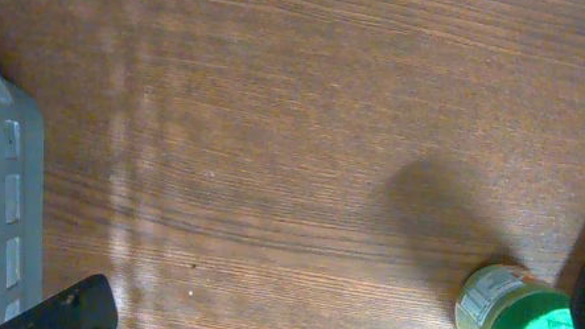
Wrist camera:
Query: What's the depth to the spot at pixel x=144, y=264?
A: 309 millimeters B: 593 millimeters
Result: A
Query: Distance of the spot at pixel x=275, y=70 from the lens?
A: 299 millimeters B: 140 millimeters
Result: A
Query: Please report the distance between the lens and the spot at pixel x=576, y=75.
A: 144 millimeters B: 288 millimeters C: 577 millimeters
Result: B
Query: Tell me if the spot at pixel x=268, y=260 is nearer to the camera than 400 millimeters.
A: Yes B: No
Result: A
